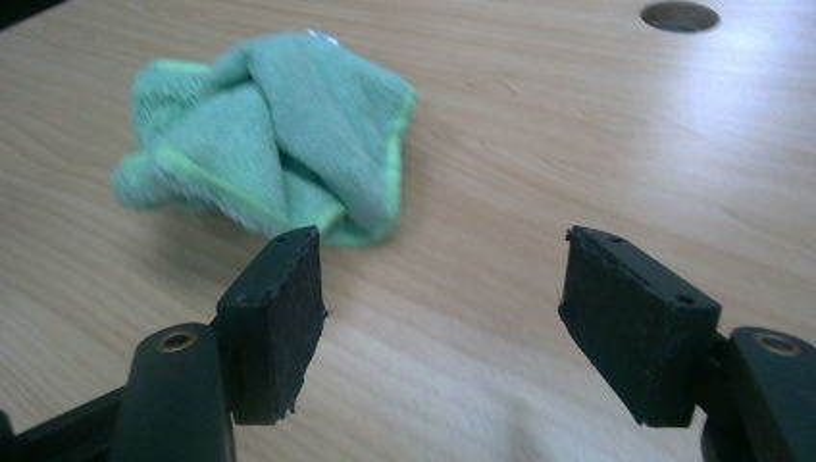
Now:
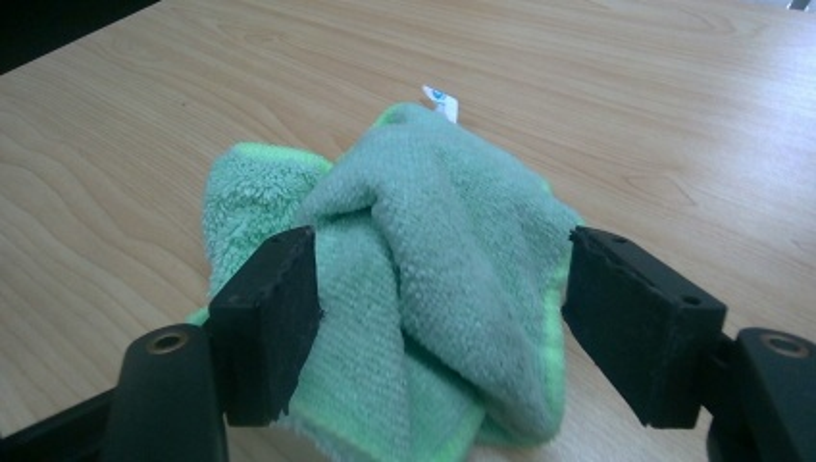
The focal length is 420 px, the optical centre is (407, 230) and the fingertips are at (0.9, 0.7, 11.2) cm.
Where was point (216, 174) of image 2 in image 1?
[141, 82]
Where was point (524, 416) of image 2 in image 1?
[366, 200]
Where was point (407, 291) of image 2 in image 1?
[276, 116]
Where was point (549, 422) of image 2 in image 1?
[387, 210]
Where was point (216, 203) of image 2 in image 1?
[142, 102]
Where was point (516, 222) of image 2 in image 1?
[359, 85]
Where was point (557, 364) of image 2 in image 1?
[394, 178]
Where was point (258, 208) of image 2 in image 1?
[177, 106]
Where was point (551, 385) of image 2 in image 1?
[389, 190]
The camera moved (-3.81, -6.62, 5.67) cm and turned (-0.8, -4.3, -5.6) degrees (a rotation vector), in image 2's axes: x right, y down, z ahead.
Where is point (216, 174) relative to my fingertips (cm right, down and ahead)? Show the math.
Match in image 1: (141, 82)
Lens distortion: small
With the camera's turn undone = (141, 82) rotated by (0.8, 4.3, 5.6) degrees = (197, 59)
Disparity in y = 59 - 174 = -115 px
Pixels from centre = 59 - 230 = -171 px
Depth = (focal length * move down - pixels from centre * move ahead) / disparity = (420 * (-6.62) - (-171) * 5.67) / (-115) = (-2780.4 - (-969.57)) / (-115) = -1810.83 / (-115) = 15.7 cm
Right of the camera = (x - centre x) * depth / focal length = (216 - 407) * 15.7 / 420 = -7.1 cm
Down from the camera = (y - centre y) * depth / focal length = (174 - 230) * 15.7 / 420 = -2.1 cm
Offset = (right, down, depth) - fingertips = (-7.1, -2.1, 15.7) - (0.9, 0.7, 11.2) = (-8.0, -2.8, 4.5) cm
Between the fingers? no
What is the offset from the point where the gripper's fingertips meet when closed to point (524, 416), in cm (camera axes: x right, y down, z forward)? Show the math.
Match in image 1: (366, 200)
Lens distortion: small
With the camera's turn undone = (366, 200) rotated by (0.8, 4.3, 5.6) degrees = (401, 192)
Disparity in y = 192 - 416 = -224 px
Pixels from centre = 192 - 230 = -38 px
Depth = (focal length * move down - pixels from centre * move ahead) / disparity = (420 * (-6.62) - (-38) * 5.67) / (-224) = (-2780.4 - (-215.46)) / (-224) = -2564.94 / (-224) = 11.5 cm
Right of the camera = (x - centre x) * depth / focal length = (524 - 407) * 11.5 / 420 = 3.2 cm
Down from the camera = (y - centre y) * depth / focal length = (416 - 230) * 11.5 / 420 = 5.1 cm
Offset = (right, down, depth) - fingertips = (3.2, 5.1, 11.5) - (0.9, 0.7, 11.2) = (2.3, 4.4, 0.3) cm
Between the fingers? no
